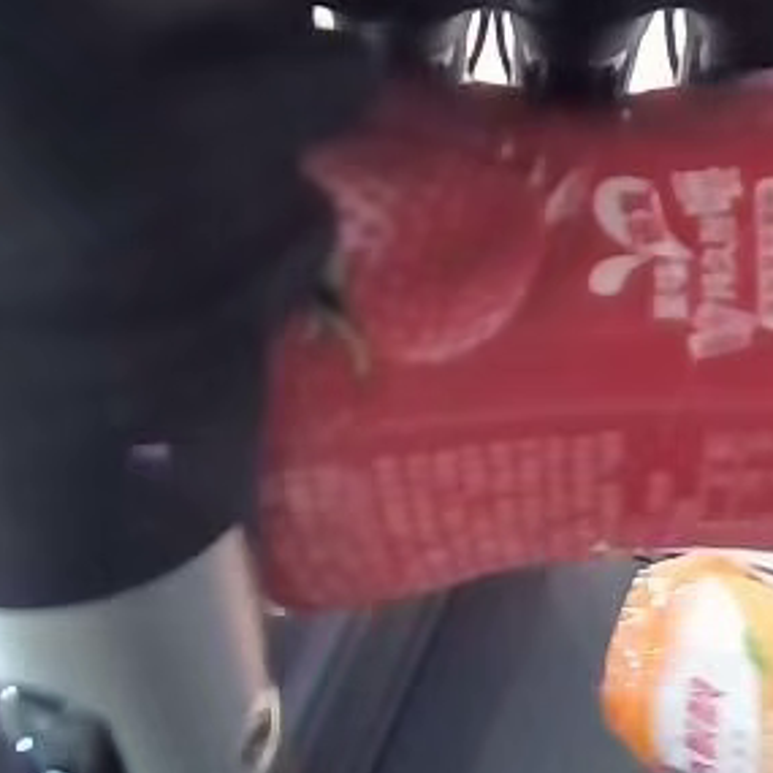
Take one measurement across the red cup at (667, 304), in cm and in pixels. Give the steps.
Physical size: about 4.5 cm
Edge pixels: (654, 95), (684, 547)
Size in pixels = sqrt((684 - 654)^2 + (547 - 95)^2) = 453 px
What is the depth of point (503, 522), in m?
0.08
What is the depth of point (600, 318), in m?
0.07
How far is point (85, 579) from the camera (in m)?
0.06
